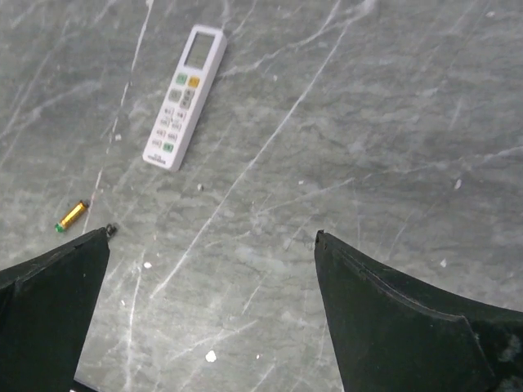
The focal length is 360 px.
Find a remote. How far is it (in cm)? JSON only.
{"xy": [205, 45], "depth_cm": 35.2}
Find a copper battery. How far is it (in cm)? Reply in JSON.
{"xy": [78, 210], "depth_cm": 37.9}
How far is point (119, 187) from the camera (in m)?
0.378
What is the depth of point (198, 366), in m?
0.330
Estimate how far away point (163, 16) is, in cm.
39.2
